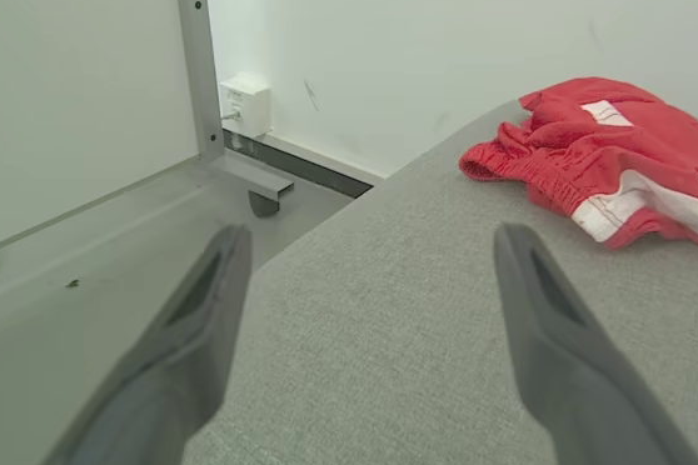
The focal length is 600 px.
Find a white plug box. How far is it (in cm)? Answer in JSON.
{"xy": [244, 90], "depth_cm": 108.9}
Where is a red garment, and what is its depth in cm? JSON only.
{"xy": [622, 165], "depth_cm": 33.9}
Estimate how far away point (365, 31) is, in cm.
93.2
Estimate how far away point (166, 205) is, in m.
1.075
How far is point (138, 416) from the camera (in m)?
0.071
